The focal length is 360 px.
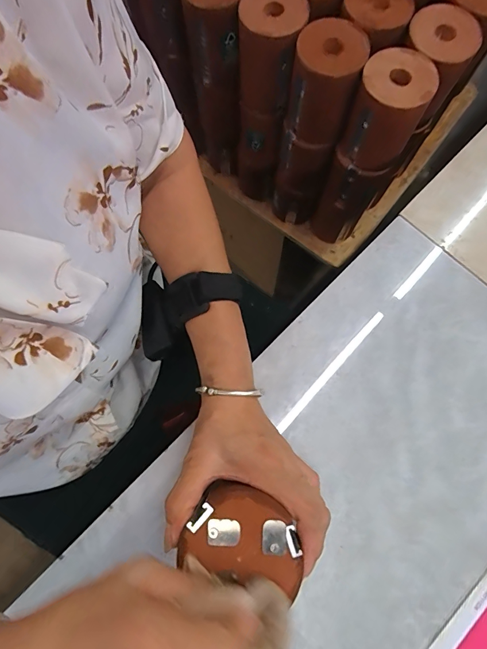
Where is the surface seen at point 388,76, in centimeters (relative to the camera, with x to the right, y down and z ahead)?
(15.7, -26.9, 39.4)

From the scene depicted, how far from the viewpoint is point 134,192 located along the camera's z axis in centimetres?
24.5

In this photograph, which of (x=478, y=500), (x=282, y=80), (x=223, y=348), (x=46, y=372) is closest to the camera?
(x=46, y=372)

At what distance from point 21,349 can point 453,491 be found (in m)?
0.36

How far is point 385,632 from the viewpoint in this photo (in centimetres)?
29.9

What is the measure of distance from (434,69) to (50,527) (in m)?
0.72

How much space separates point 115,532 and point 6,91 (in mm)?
325

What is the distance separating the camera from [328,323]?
1.186 feet

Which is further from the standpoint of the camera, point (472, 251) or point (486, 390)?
point (472, 251)

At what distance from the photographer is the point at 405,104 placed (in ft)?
1.24

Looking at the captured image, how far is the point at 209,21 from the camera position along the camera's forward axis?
430 mm

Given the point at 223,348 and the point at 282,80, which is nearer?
the point at 223,348

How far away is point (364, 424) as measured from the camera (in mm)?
338

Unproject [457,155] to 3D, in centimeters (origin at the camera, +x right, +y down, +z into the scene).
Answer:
(24.9, -19.6, 42.2)

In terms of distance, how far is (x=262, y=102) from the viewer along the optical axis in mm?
494

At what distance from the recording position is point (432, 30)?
40.0cm

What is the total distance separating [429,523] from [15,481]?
1.242 ft

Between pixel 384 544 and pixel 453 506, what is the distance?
70 mm

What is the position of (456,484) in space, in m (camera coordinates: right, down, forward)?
(0.190, 0.142, 0.323)

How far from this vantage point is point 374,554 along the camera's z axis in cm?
31.3

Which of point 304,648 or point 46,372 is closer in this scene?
point 46,372

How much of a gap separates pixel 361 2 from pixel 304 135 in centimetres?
14.3

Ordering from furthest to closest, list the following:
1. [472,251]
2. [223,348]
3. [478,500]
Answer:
[472,251] > [478,500] > [223,348]
